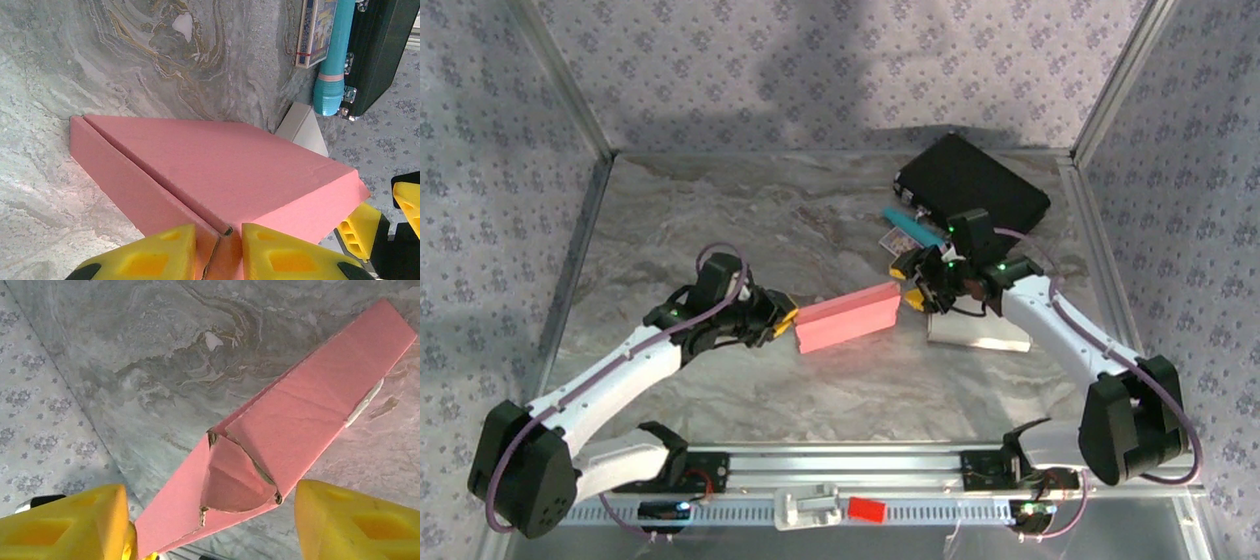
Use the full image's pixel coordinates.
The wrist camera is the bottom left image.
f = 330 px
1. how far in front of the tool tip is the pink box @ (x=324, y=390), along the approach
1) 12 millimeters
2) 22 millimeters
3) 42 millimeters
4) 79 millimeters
3
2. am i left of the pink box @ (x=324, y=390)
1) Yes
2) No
1
